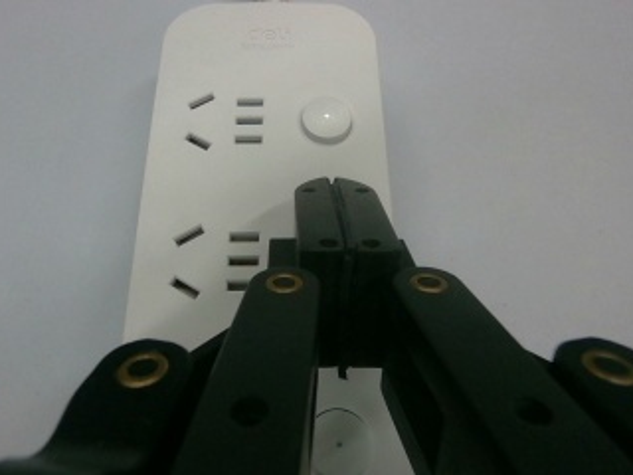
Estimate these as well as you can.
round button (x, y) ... 325,121
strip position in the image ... 270,149
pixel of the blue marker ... No blue marker in this image
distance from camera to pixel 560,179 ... 6.2 in
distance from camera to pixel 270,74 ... 5.3 in
